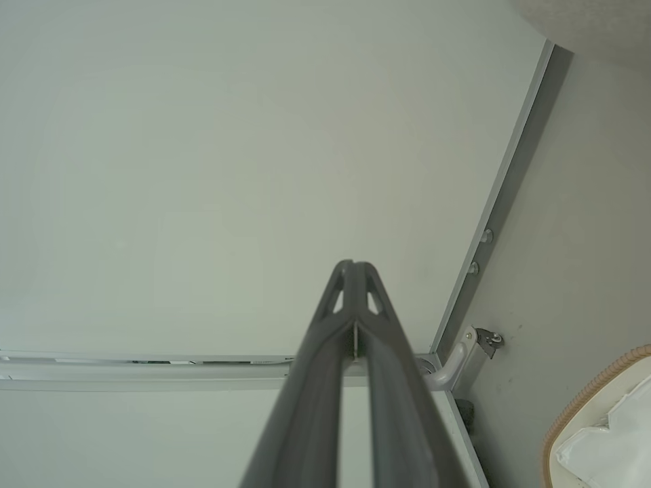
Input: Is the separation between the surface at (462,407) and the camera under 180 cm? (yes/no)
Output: yes
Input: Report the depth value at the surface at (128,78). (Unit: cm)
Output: ~55.1 cm
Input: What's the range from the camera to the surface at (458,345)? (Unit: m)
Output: ~0.792 m
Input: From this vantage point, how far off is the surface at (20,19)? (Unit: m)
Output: ~0.494 m
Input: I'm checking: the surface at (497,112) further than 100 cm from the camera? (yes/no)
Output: no
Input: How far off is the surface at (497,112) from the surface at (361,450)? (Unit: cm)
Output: ~74.4 cm
